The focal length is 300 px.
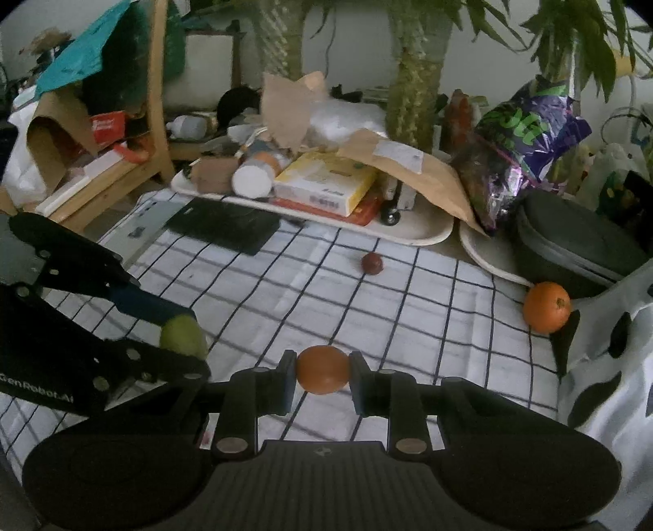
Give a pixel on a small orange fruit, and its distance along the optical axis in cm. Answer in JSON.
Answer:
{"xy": [323, 369], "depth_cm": 13.1}

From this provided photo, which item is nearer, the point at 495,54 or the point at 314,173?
the point at 314,173

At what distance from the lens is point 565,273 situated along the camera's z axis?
0.756ft

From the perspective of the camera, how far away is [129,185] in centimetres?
66.1

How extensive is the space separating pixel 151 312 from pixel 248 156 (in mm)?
283

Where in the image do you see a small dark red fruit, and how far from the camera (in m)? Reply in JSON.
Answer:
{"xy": [372, 262], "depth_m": 0.296}

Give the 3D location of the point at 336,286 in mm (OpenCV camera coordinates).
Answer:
(12, 2, 294)

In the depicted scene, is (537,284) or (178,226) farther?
(178,226)

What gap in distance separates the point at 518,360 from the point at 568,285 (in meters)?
0.097

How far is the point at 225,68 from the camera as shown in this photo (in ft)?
2.420

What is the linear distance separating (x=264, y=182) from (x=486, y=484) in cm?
37.7

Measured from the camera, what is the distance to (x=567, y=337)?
0.225 metres

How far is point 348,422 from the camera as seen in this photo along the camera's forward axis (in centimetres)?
20.5

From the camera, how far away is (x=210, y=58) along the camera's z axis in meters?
0.691

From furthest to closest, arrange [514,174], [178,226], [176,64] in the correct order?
[176,64] → [178,226] → [514,174]

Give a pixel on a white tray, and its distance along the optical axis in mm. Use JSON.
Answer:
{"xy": [425, 235], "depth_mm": 336}

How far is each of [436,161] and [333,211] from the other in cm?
14.9

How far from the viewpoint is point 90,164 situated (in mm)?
553

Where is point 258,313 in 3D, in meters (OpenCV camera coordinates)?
(-0.059, 0.026, 0.273)

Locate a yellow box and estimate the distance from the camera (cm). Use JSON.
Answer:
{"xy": [327, 184], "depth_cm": 36.1}

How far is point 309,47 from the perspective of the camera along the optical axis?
766 millimetres

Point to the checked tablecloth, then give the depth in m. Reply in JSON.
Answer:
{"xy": [408, 311], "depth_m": 0.272}
